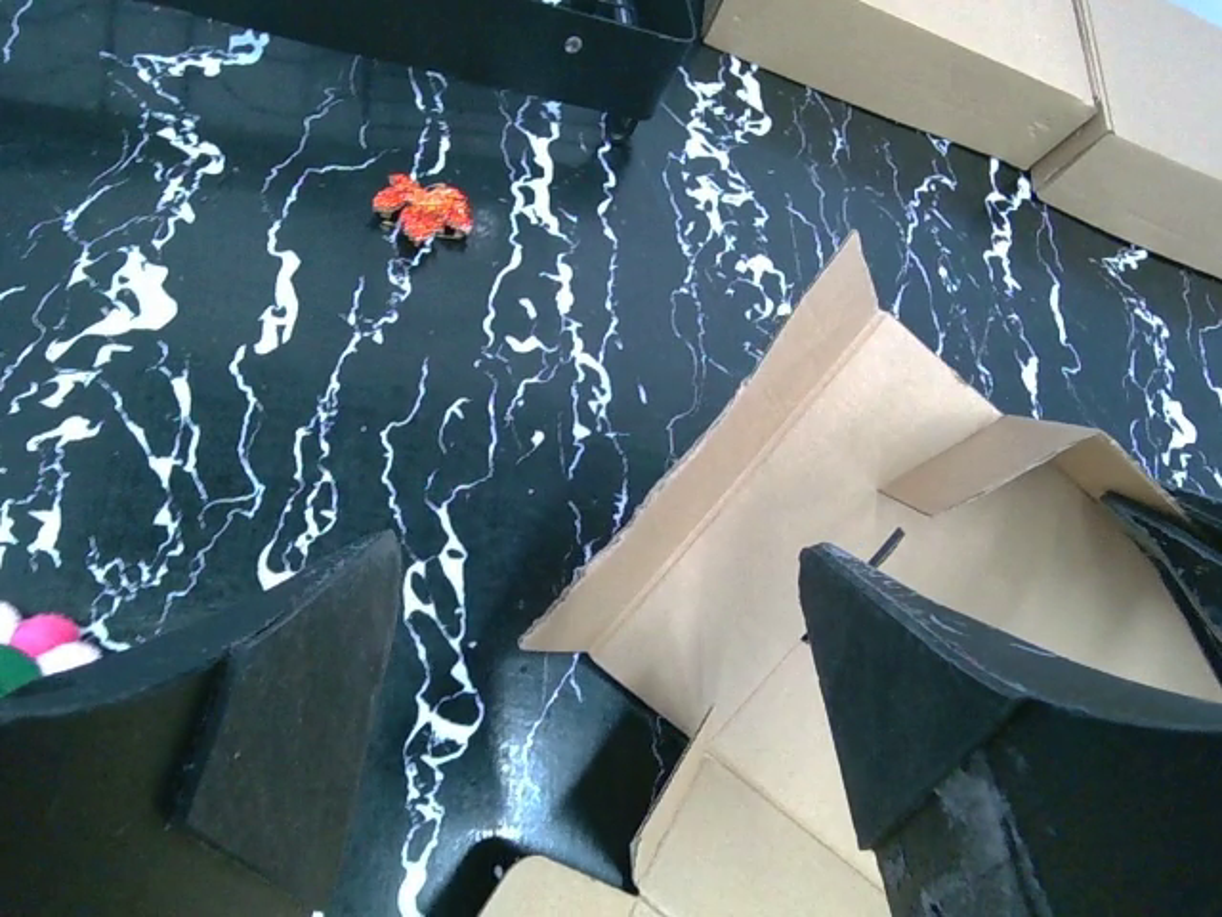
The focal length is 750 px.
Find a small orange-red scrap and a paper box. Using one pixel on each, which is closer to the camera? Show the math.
Small orange-red scrap: at (434, 211), depth ≈ 35.3 cm
Paper box: at (1138, 172), depth ≈ 50.0 cm
Comparison: 35.3 < 50.0
Closer to the camera: small orange-red scrap
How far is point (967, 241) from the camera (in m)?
0.488
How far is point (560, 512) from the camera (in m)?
0.330
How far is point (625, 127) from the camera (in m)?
0.424
